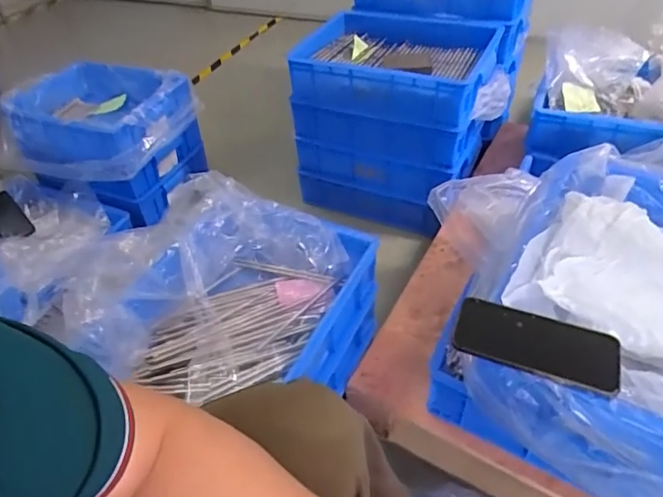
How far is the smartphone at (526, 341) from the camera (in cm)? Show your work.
Opposite edges: (457, 322), (620, 368)
Physical size parallel to the image plane ≈ 18.4 cm
Size in pixels = √((620 - 457)² + (368 - 322)²) = 169 px
Focal length ≈ 510 px
Distance = focal length × physical size / size in pixels = 510 × 18.4 / 169 = 55.5 cm
